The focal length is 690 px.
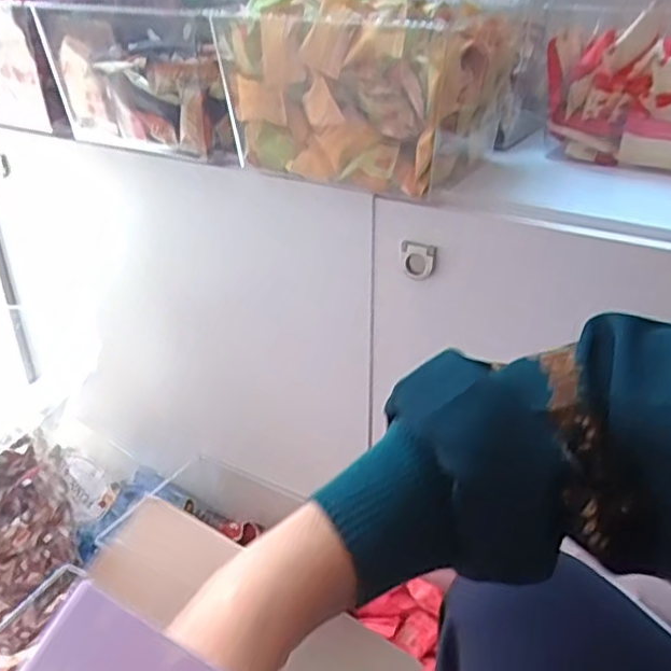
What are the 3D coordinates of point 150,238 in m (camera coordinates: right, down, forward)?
(-0.242, -0.127, 0.893)

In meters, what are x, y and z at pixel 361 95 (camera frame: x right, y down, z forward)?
(0.023, -0.209, 0.594)

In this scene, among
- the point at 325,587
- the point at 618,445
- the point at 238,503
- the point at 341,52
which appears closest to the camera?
the point at 325,587

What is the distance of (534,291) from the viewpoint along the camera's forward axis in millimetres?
643

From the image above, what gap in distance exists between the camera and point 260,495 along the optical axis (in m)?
0.97

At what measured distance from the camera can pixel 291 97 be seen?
0.64 m

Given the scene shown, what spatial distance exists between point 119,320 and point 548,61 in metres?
0.67

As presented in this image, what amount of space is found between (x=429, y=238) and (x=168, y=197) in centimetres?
34.4

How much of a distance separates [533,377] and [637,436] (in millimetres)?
51

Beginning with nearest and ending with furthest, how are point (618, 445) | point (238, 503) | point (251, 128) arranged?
point (618, 445), point (251, 128), point (238, 503)

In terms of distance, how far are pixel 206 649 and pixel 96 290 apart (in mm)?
844

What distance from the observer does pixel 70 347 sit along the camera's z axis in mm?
1085

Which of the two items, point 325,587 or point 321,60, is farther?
point 321,60

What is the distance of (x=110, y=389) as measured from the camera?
1071 mm

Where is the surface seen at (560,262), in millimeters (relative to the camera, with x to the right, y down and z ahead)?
(199, -65, 607)

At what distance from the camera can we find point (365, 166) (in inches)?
24.73

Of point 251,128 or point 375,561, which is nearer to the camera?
point 375,561

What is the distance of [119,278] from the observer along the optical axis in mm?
969

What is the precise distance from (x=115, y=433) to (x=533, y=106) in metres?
0.79

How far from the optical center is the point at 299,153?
664 millimetres

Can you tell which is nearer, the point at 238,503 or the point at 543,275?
the point at 543,275

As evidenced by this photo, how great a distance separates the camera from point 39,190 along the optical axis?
94.2 centimetres

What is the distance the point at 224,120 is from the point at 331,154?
13.4cm
